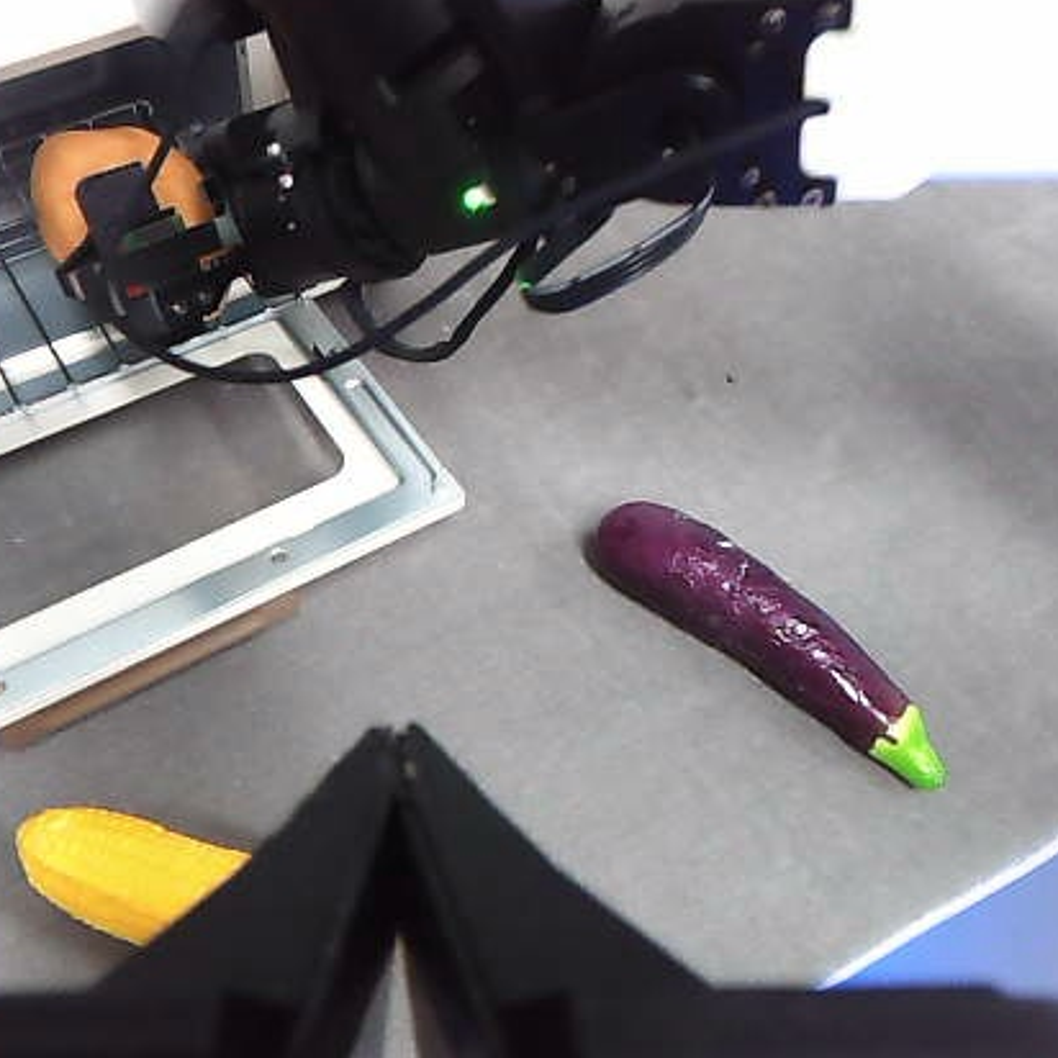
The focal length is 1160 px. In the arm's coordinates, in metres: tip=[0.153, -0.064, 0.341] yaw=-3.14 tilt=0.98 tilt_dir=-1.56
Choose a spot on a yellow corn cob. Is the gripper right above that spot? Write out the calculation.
Yellow corn cob: at (124, 874)
Where the gripper would land: below the image
Gap right in the image ≈ -0.101 m
Gap up in the image ≈ 0.096 m
Image right, in the arm's axes = (cos(yaw), sin(yaw)) = (cos(-3.14), sin(-3.14)) = (-1.000, -0.002)
Image up, in the arm's axes = (-sin(yaw), cos(yaw)) = (0.002, -1.000)
Move = gap right × image right + gap up × image up = -0.101 × (-1.000, -0.002) + 0.096 × (0.002, -1.000) = (0.101, -0.096) m
New position = tip + move = (0.153, -0.064) + (0.101, -0.096) = (0.254, -0.160) m
Length of the move = √(0.101² + (-0.096)²) = 0.139 m
Lined up (within 0.02 m)? 0.139 ≥ 0.02, so no
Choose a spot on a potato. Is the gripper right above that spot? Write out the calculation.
Potato: at (57, 168)
Where the gripper would land: below the image
Gap right in the image ≈ -0.137 m
Gap up in the image ≈ 0.342 m
Image right, in the arm's axes = (cos(yaw), sin(yaw)) = (cos(-3.14), sin(-3.14)) = (-1.000, -0.002)
Image up, in the arm's axes = (-sin(yaw), cos(yaw)) = (0.002, -1.000)
Move = gap right × image right + gap up × image up = -0.137 × (-1.000, -0.002) + 0.342 × (0.002, -1.000) = (0.138, -0.342) m
New position = tip + move = (0.153, -0.064) + (0.138, -0.342) = (0.291, -0.406) m
Length of the move = √(0.138² + (-0.342)²) = 0.369 m
Lined up (within 0.02 m)? 0.369 ≥ 0.02, so no
